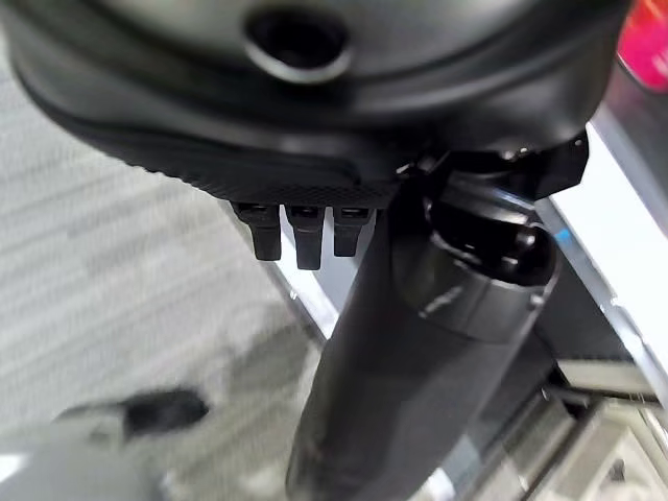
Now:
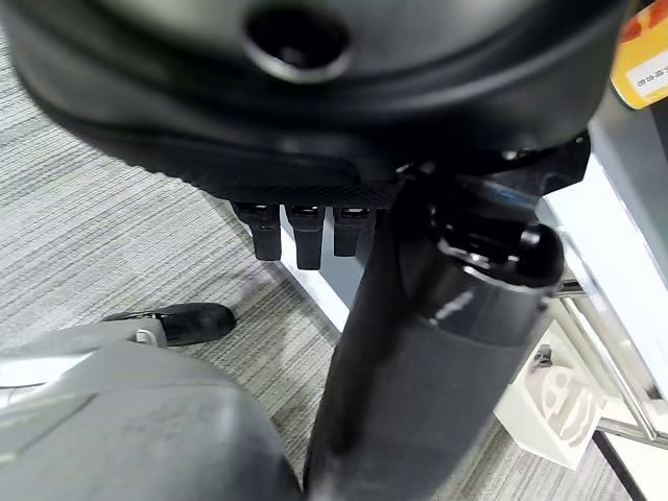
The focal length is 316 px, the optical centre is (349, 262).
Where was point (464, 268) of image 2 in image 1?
moved
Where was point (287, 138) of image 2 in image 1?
on the gripper
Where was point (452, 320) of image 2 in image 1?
on the gripper
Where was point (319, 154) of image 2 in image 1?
on the gripper
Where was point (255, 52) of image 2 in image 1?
on the gripper
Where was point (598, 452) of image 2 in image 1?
out of view
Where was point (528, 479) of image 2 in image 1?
out of view
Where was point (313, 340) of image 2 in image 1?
hidden
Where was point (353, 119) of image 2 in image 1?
on the gripper
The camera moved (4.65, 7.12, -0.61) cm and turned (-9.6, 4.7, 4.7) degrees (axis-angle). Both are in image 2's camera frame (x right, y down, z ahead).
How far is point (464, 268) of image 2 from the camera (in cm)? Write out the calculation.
Same point in image 1: it moved, so can't triangulate
Depth ≈ 5.4 cm
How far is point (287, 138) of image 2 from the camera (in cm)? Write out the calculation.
Same point in image 1: it moves with the camera, so can't triangulate
Depth ≈ 5.4 cm
